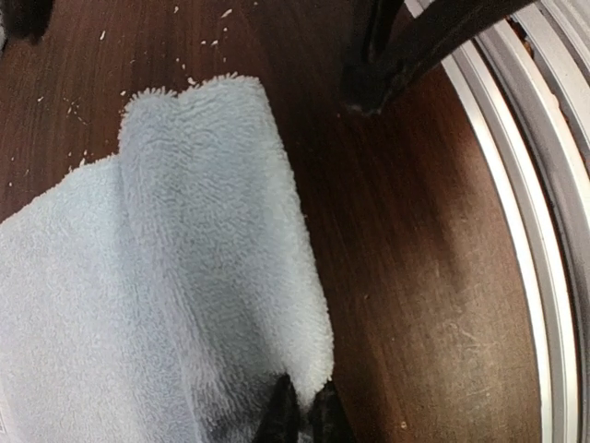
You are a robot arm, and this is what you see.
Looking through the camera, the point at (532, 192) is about 0.10 meters away.
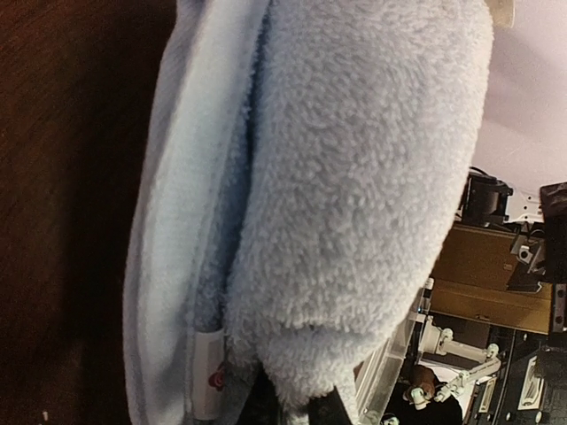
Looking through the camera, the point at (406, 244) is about 0.06 meters away.
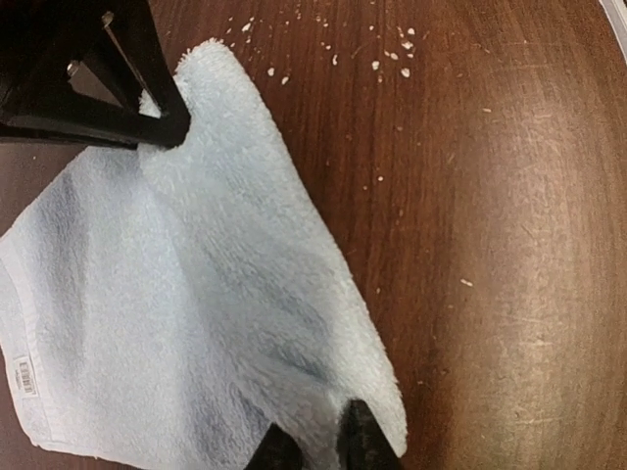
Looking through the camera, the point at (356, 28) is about 0.13 meters away.
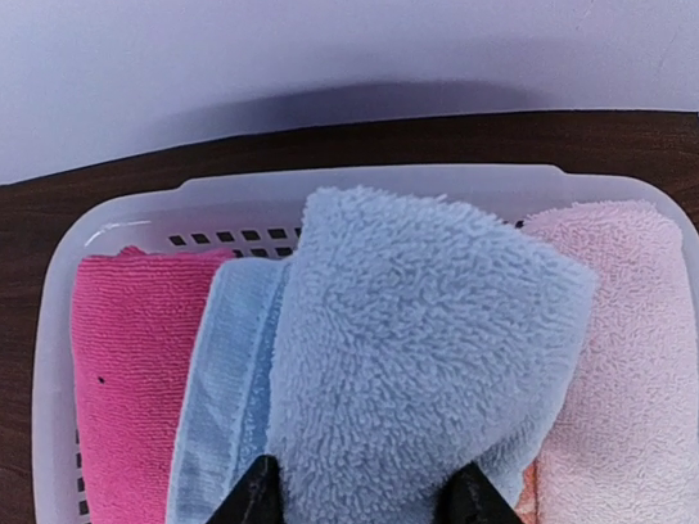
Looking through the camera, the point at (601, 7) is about 0.17 meters away.
